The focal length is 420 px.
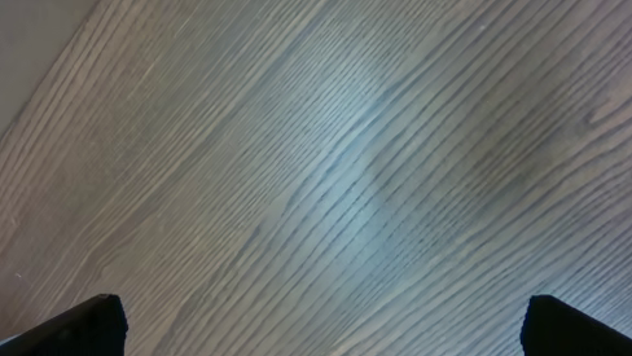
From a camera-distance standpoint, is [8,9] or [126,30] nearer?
[8,9]

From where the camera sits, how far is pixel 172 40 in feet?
1.21

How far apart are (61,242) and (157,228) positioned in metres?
0.11

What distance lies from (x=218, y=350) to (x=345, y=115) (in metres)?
0.25

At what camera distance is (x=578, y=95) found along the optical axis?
0.30 m

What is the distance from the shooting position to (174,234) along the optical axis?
393mm

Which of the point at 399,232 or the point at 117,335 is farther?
the point at 399,232

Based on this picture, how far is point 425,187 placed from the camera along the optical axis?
33.4 centimetres

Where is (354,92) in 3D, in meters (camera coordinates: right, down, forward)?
(0.031, -0.069, 0.338)

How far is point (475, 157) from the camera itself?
1.056 ft

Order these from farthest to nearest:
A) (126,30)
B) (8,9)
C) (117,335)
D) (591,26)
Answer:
(126,30), (8,9), (591,26), (117,335)

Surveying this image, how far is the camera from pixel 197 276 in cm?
39.2

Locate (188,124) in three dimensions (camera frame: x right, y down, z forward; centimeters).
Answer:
(-11.4, -4.8, 37.6)

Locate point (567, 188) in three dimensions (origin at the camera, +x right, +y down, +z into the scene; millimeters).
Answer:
(187, 8, 309)

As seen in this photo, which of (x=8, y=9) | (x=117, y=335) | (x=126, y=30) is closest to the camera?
(x=117, y=335)

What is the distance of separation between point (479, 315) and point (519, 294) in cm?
3.5

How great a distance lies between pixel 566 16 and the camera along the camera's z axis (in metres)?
0.30

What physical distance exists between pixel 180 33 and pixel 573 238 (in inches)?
14.23

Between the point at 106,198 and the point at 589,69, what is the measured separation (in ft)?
1.40

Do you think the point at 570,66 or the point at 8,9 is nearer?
the point at 570,66

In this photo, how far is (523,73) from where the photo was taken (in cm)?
30.7

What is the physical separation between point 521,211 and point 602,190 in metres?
0.06

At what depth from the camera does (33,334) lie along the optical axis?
0.238 ft
